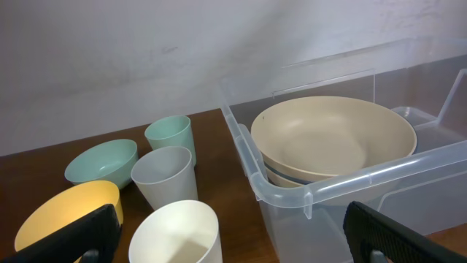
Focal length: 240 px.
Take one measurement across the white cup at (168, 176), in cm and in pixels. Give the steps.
Real size ≈ 6.9 cm
Edge pixels: (137, 184), (193, 170)
Apparent size = sqrt((193 - 137)^2 + (184 - 170)^2) = 58 px
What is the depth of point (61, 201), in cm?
32.7
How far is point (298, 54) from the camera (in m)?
0.607
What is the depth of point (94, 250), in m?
0.080
